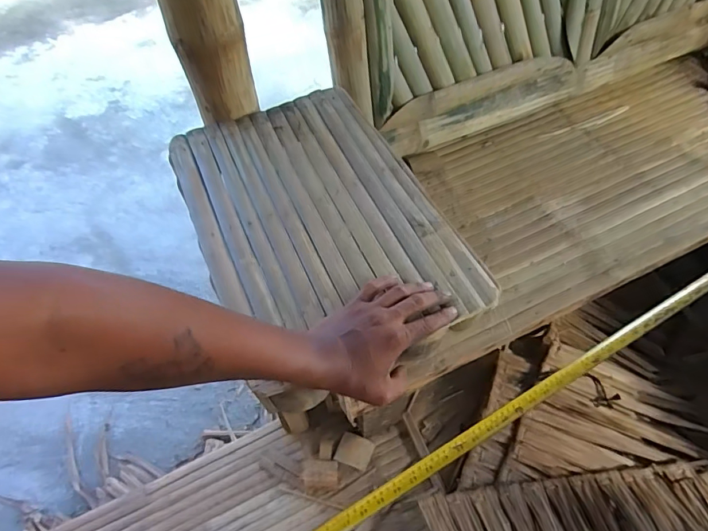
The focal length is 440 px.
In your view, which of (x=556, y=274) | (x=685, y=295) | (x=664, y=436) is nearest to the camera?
(x=685, y=295)

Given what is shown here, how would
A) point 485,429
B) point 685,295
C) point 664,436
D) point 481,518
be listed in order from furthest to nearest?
point 664,436, point 481,518, point 685,295, point 485,429

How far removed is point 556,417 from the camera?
3.538ft

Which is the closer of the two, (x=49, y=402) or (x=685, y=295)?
(x=685, y=295)

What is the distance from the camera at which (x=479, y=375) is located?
47.65 inches

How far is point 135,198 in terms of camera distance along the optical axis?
2.030m

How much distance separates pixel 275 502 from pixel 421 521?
33.6 cm

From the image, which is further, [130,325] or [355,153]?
[355,153]

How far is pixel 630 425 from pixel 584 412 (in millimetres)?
101

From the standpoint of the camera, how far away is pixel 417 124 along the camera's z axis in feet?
3.087

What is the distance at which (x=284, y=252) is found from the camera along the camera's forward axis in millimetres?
550

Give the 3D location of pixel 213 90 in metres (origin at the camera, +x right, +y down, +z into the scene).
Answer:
(-0.205, -0.255, 0.629)

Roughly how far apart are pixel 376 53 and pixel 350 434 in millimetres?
866

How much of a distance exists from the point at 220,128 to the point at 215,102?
3.7 cm

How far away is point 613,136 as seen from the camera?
1.042m

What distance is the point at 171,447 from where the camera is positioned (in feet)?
4.613

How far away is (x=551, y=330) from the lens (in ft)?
3.890

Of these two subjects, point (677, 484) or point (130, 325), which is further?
point (677, 484)

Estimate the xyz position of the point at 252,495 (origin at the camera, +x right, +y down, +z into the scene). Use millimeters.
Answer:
(-245, 547, 1049)

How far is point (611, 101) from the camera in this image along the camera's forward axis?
3.627 ft

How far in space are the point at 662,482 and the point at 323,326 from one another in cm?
98.7

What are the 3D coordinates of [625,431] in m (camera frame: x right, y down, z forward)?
(0.622, 0.381, 1.068)

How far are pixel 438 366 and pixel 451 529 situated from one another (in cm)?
44.3
